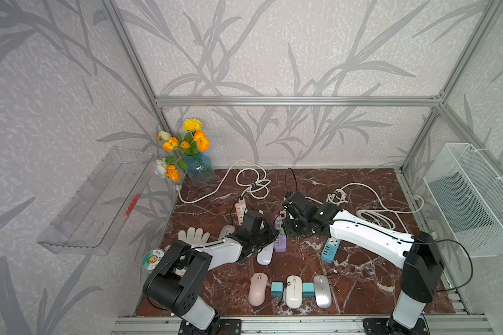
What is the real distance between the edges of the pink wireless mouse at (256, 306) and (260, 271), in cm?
11.2
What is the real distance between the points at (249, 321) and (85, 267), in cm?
52.1
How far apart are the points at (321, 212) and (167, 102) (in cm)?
80.2
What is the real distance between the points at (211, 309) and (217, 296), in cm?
19.4
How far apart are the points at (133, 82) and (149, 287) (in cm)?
76.7
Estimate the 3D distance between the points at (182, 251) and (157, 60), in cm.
75.2
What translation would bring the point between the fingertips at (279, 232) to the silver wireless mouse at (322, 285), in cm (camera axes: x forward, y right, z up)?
-10.3, 15.6, -17.3
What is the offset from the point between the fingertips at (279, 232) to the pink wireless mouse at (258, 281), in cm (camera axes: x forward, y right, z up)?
-10.2, -7.2, -15.8
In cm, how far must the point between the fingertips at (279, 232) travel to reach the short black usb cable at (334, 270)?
25.9
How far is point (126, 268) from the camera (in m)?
0.82
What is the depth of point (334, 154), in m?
1.22
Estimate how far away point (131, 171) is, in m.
0.85
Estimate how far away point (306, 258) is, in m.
0.92
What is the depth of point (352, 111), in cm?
103.2
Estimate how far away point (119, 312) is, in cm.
78.5
